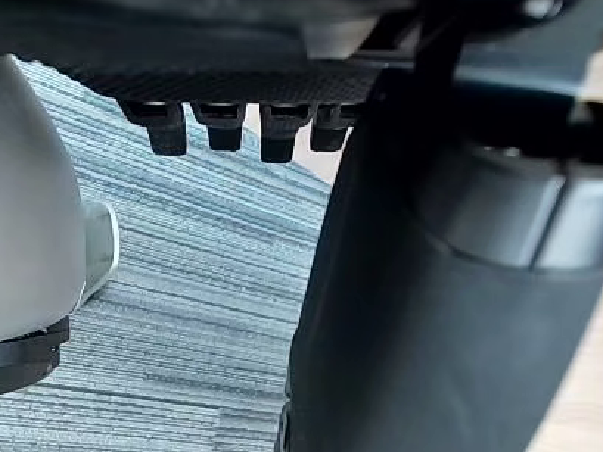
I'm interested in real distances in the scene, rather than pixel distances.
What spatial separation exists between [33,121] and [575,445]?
26.47 inches

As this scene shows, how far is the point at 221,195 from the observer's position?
1.788ft

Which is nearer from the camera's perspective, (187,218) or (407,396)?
(407,396)

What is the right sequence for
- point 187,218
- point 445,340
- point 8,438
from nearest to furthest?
point 445,340, point 8,438, point 187,218

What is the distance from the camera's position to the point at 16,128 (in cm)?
8.9

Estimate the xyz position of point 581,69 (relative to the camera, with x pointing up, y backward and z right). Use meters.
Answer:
(0.016, -0.048, 0.028)

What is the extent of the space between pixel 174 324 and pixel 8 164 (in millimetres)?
432

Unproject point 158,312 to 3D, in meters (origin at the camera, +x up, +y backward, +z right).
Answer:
(-0.098, -0.482, -0.162)

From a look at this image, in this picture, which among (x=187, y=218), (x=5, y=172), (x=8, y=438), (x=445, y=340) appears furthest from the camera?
(x=187, y=218)

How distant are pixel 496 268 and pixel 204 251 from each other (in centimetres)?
49.7

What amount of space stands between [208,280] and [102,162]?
0.599ft

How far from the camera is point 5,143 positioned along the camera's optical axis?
0.280 feet

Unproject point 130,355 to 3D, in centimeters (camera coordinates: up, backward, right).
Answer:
(-14.1, -46.1, -18.6)

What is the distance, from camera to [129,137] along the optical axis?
1.614 ft

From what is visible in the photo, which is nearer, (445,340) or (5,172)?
(445,340)

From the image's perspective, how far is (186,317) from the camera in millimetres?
499

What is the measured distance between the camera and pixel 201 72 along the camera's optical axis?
2.77 inches

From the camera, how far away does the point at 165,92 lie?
0.268ft

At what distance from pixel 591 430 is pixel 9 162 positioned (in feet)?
2.175

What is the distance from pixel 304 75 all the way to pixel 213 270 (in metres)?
0.476

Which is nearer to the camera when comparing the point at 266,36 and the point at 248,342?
the point at 266,36

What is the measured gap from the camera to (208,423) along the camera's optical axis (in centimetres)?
49.7

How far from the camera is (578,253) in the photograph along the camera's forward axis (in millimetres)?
45
